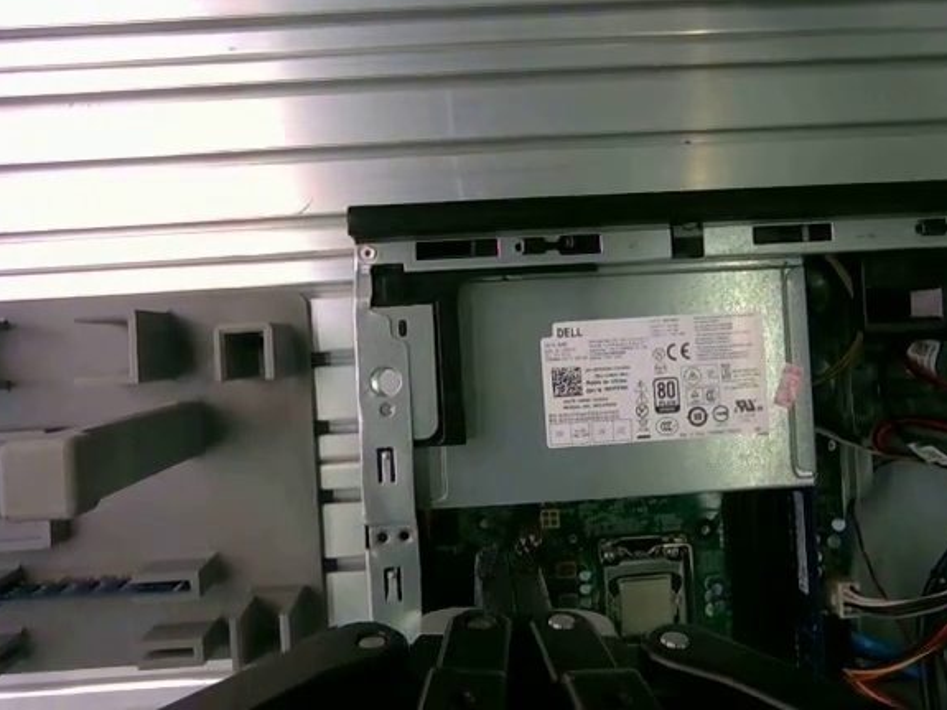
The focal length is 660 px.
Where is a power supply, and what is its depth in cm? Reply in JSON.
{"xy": [618, 389], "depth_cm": 22.2}
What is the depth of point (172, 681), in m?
0.369
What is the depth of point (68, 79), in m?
0.378
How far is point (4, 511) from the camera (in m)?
0.230
